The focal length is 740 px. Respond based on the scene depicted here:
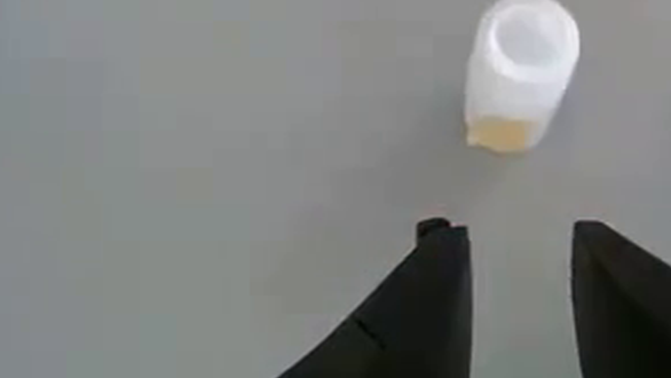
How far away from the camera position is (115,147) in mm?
281

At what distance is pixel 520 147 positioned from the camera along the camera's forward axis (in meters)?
0.263

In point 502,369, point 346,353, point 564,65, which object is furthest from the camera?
point 502,369

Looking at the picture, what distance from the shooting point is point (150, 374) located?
0.257 meters

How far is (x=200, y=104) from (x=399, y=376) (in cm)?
22.9

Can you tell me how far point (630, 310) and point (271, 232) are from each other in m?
0.195

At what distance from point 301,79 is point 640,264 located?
0.677 ft

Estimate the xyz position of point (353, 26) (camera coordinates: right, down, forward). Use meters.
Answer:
(0.007, -0.062, 0.286)

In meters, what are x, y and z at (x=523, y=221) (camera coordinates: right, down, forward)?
(0.066, 0.011, 0.258)

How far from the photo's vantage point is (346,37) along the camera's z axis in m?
0.285

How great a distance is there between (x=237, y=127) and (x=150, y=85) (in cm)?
3.6

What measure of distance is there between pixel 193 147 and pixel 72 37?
0.215ft

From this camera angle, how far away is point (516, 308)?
9.83 inches

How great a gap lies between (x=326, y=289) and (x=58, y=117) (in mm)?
115

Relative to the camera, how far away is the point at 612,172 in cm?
25.9

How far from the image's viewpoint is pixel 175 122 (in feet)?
0.925

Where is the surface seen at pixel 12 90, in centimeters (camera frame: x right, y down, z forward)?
(-11.4, -3.6, 29.2)

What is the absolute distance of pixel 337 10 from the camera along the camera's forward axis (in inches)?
11.38

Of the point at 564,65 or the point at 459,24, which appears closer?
the point at 564,65

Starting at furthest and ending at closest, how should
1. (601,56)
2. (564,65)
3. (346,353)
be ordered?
(601,56) > (564,65) > (346,353)

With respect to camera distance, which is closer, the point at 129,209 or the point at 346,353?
the point at 346,353

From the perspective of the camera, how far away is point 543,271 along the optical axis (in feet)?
0.827

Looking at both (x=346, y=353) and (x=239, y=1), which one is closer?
(x=346, y=353)
